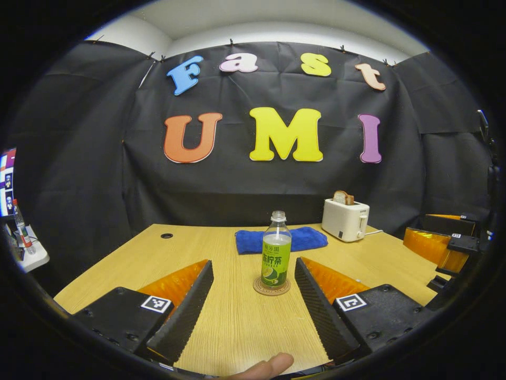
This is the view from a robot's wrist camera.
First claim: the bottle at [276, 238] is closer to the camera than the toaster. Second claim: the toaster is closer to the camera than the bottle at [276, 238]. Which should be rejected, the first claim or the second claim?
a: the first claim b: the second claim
b
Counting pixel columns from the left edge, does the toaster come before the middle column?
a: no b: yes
a
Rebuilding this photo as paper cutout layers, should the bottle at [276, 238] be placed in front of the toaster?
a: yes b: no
a
